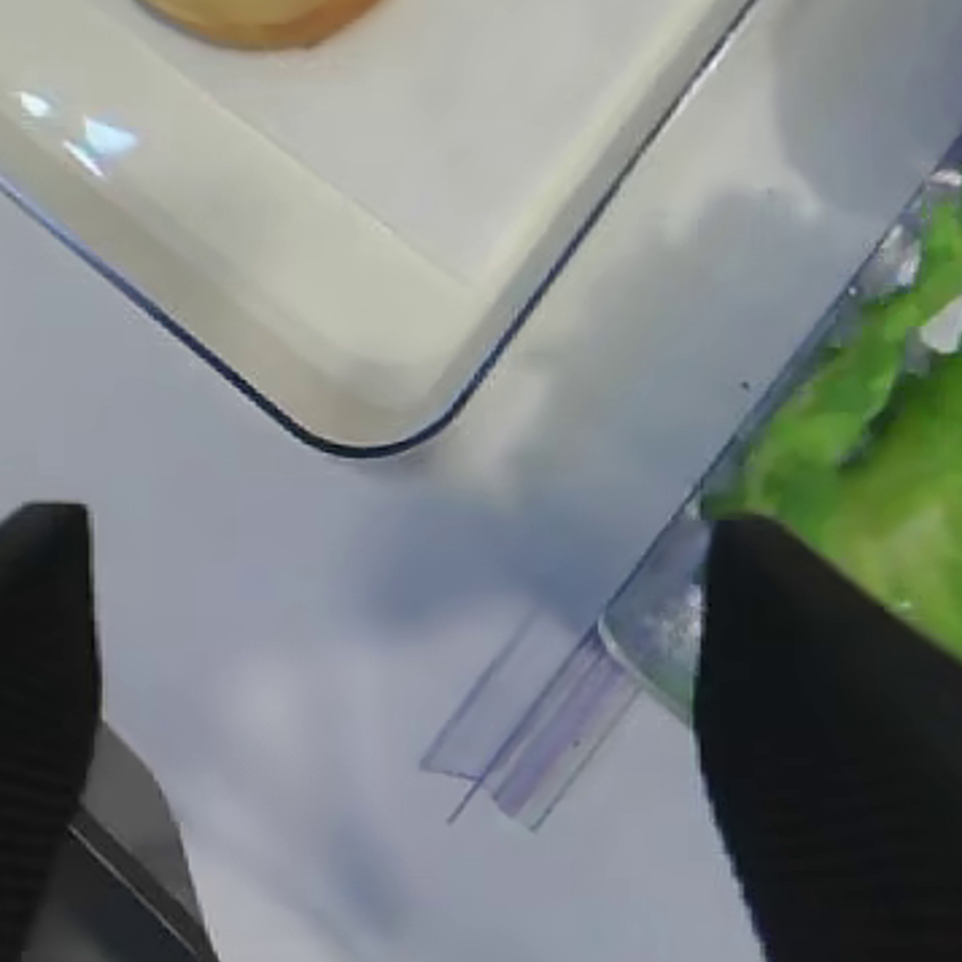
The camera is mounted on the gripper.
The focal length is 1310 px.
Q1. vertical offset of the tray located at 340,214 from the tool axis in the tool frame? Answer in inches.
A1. down: 1.2 inches

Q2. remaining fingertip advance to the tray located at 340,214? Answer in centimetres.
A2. around 20.8 centimetres

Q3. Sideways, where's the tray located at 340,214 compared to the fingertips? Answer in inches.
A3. left: 0.7 inches

